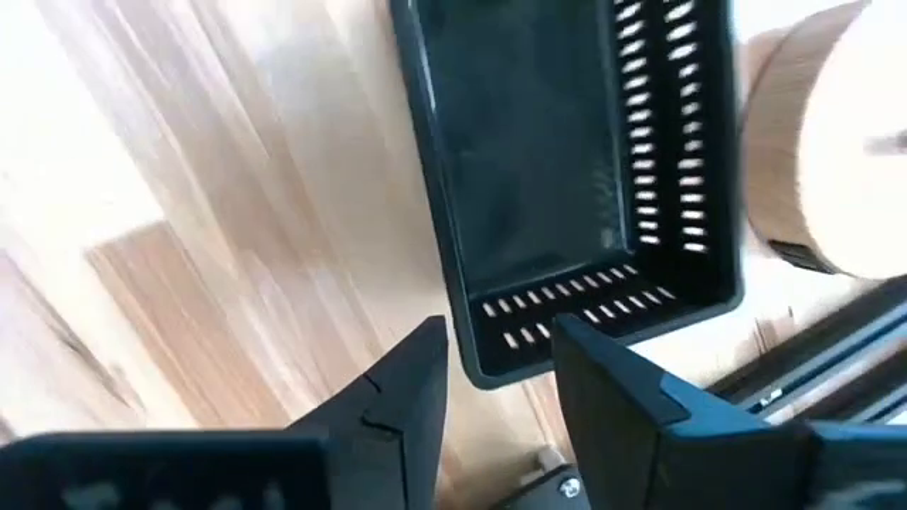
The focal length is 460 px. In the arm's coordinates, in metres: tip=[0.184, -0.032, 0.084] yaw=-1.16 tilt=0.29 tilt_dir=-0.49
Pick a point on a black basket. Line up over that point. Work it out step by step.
Black basket: at (567, 170)
Spot straight below the gripper: (432, 257)
Error right in the picture ≈ 0.062 m
Error up in the picture ≈ 0.038 m
Picture right, in the arm's axes = (cos(yaw), sin(yaw)) = (cos(-1.16), sin(-1.16)) = (0.399, -0.917)
Picture up, in the arm's axes = (-sin(yaw), cos(yaw)) = (0.917, 0.399)
Move = error right × picture right + error up × picture up = 0.062 × (0.399, -0.917) + 0.038 × (0.917, 0.399) = (0.060, -0.042) m
Target = tip + move = (0.184, -0.032) + (0.060, -0.042) = (0.244, -0.074) m
Length of the move = √(0.060² + (-0.042)²) = 0.073 m
Already lined up (within 0.02 m)? 0.073 ≥ 0.02, so no
